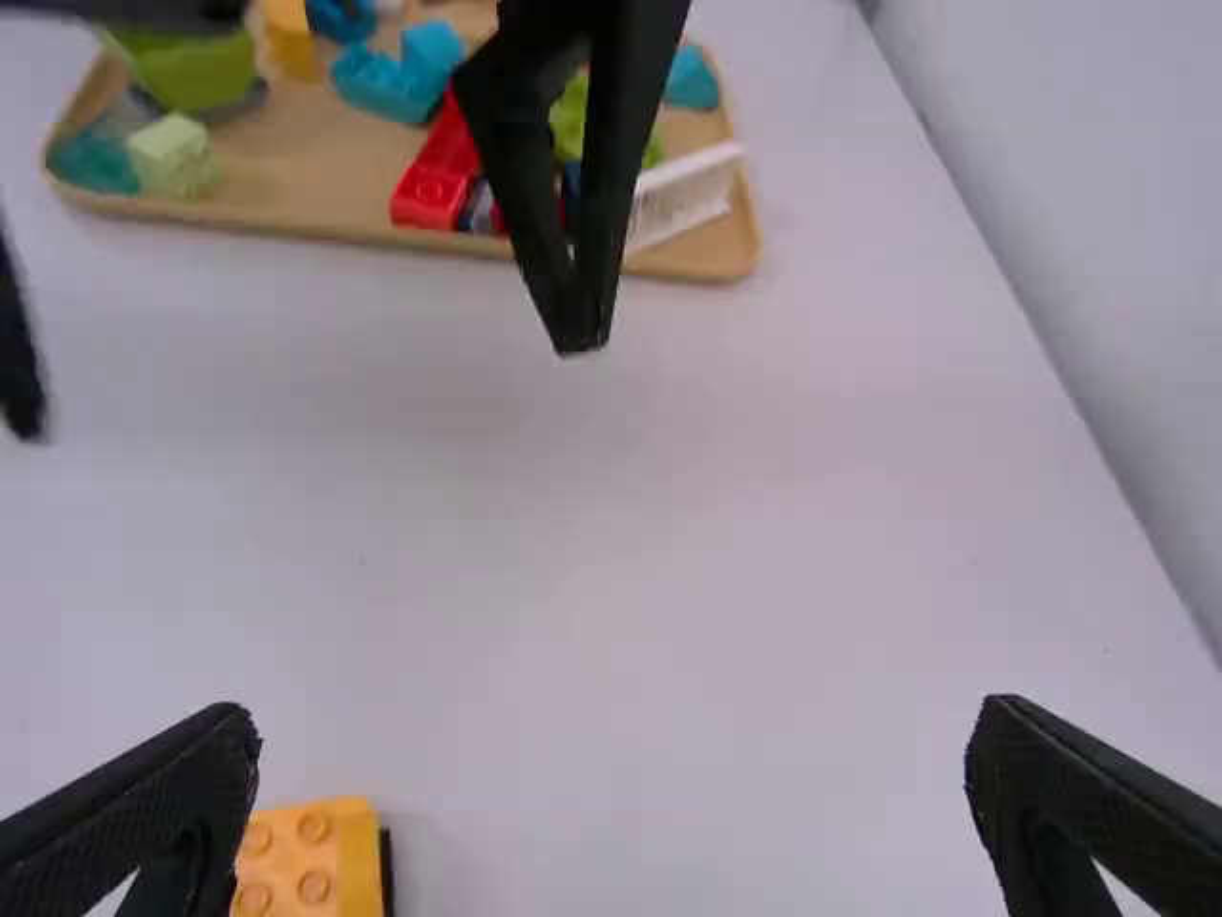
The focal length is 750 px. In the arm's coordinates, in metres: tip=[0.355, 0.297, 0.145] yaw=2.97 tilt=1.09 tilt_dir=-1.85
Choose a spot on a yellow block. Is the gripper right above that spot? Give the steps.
Yellow block: pixel (308, 858)
Where the gripper would land: (502, 903)
Error right in the picture ≈ -0.058 m
Error up in the picture ≈ 0.007 m
Picture right, in the arm's axes = (cos(yaw), sin(yaw)) = (cos(2.97), sin(2.97)) = (-0.985, 0.171)
Picture up, in the arm's axes = (-sin(yaw), cos(yaw)) = (-0.171, -0.985)
Move = error right · picture right + error up · picture up = -0.058 · (-0.985, 0.171) + 0.007 · (-0.171, -0.985) = (0.056, -0.017) m
Target = tip + move = (0.355, 0.297) + (0.056, -0.017) = (0.411, 0.280) m
Length of the move = √(0.056² + (-0.017)²) = 0.059 m
Lined up (within 0.02 m)? 0.059 ≥ 0.02, so no
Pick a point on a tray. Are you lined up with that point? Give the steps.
Tray: pixel (312, 163)
Where the gripper would land: (502, 903)
Error right in the picture ≈ -0.138 m
Error up in the picture ≈ 0.356 m
Picture right, in the arm's axes = (cos(yaw), sin(yaw)) = (cos(2.97), sin(2.97)) = (-0.985, 0.171)
Picture up, in the arm's axes = (-sin(yaw), cos(yaw)) = (-0.171, -0.985)
Move = error right · picture right + error up · picture up = -0.138 · (-0.985, 0.171) + 0.356 · (-0.171, -0.985) = (0.075, -0.374) m
Target = tip + move = (0.355, 0.297) + (0.075, -0.374) = (0.430, -0.077) m
Length of the move = √(0.075² + (-0.374)²) = 0.381 m
Lined up (within 0.02 m)? 0.381 ≥ 0.02, so no
